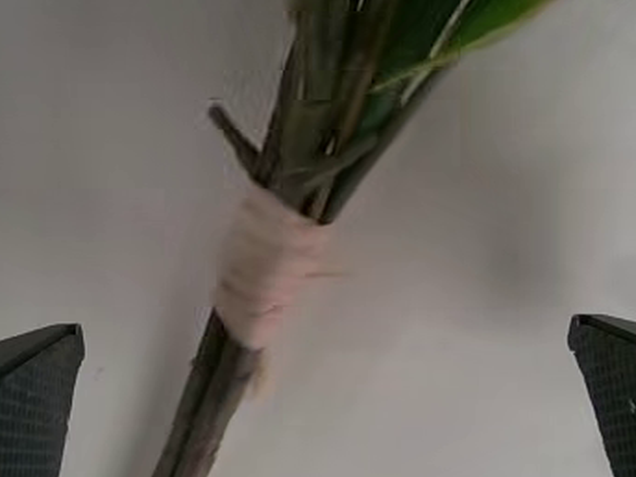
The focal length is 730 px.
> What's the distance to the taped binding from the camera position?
10.3 cm
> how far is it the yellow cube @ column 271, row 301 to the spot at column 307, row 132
no yellow cube visible
